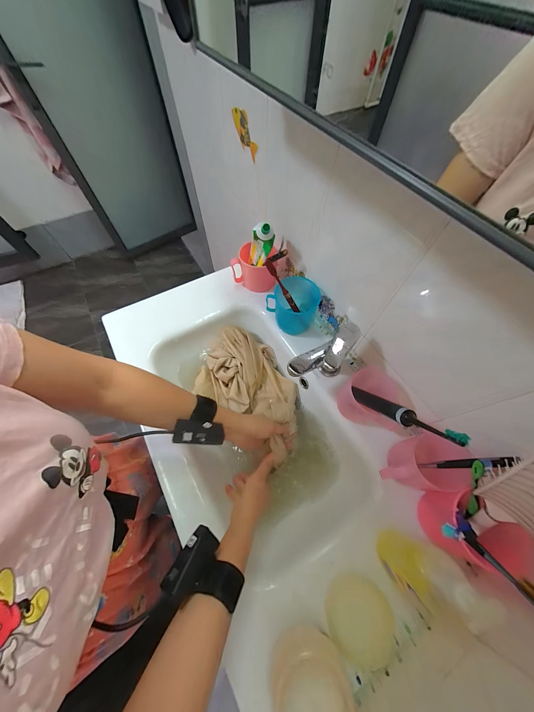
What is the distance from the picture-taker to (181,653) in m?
0.244

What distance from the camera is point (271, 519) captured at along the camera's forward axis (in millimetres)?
463

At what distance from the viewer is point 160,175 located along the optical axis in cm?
132.3

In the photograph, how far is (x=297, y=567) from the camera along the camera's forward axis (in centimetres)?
39.1

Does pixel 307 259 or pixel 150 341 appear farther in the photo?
pixel 150 341

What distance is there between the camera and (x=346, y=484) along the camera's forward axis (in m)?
0.479

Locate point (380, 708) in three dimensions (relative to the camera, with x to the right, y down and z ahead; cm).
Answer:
(13.6, 42.3, 28.3)

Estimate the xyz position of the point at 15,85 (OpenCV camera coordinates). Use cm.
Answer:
(-108.3, -116.8, 101.7)

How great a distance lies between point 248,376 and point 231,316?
17.6 cm

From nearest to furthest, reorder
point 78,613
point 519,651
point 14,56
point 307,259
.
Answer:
point 78,613, point 519,651, point 307,259, point 14,56

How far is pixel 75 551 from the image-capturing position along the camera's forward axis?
20.0cm

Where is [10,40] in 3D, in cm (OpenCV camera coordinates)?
(-96.3, -118.8, 88.6)

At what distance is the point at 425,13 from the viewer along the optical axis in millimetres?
1163

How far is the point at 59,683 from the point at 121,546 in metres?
0.200

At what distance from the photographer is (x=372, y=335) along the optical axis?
0.465m

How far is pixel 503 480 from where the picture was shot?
0.942ft

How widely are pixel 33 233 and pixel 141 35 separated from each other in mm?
1506

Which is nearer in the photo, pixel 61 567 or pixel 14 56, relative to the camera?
pixel 61 567

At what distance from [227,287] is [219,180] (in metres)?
0.830

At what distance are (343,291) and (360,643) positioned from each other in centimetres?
56.0

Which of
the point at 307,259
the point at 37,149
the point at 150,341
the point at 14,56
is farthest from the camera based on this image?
the point at 37,149

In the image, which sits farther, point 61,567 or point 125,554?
point 125,554

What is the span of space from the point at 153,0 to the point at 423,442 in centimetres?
107.5
